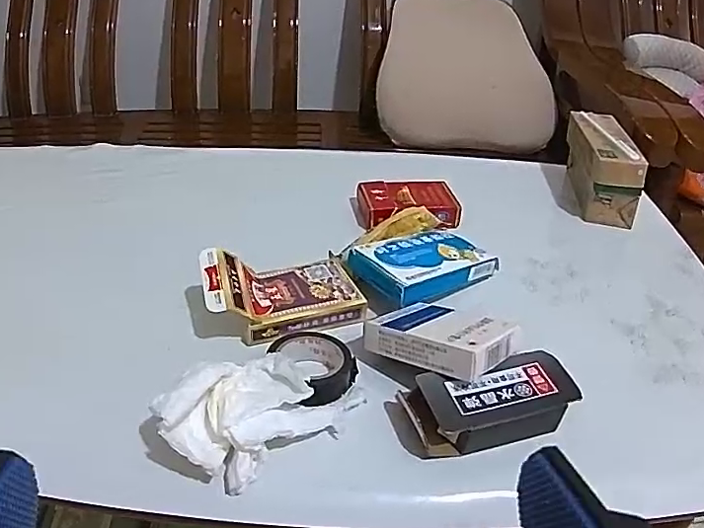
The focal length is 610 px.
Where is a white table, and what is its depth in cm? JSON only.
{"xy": [43, 251], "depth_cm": 51.6}
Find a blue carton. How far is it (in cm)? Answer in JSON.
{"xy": [422, 261], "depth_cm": 43.7}
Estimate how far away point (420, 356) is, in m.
0.356
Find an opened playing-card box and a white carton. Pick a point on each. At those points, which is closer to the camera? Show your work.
Opened playing-card box: pixel (281, 295), depth ≈ 43.0 cm
White carton: pixel (441, 340), depth ≈ 34.6 cm
Comparison: 34.6 < 43.0
Closer: white carton
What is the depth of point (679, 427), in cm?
33.4
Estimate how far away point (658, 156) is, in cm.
86.7
